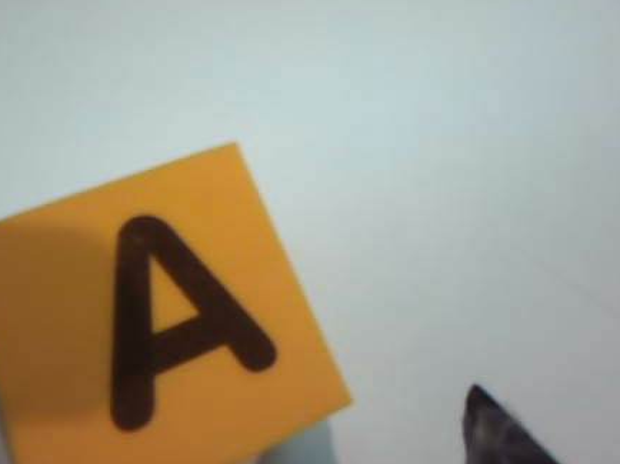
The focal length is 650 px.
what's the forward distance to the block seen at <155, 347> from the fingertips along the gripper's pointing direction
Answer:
Looks like 0.7 centimetres.
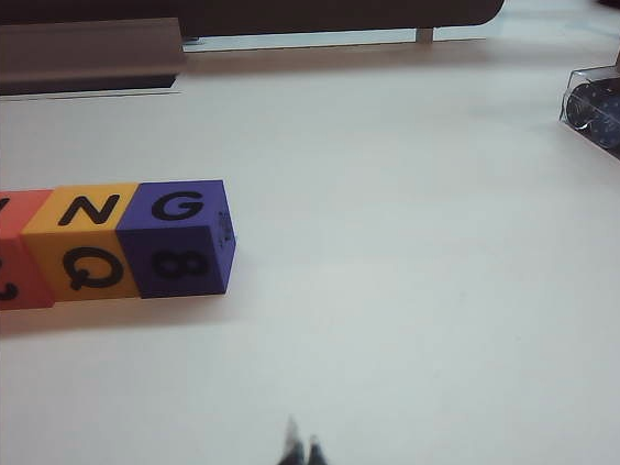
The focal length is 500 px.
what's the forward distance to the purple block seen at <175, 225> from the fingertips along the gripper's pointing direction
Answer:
Looks like 17.7 centimetres.
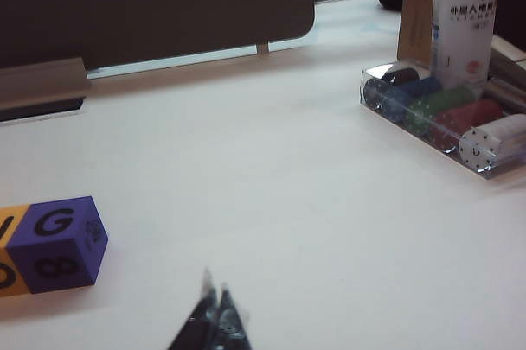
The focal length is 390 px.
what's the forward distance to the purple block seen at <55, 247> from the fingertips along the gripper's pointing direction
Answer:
Looks like 14.2 centimetres.
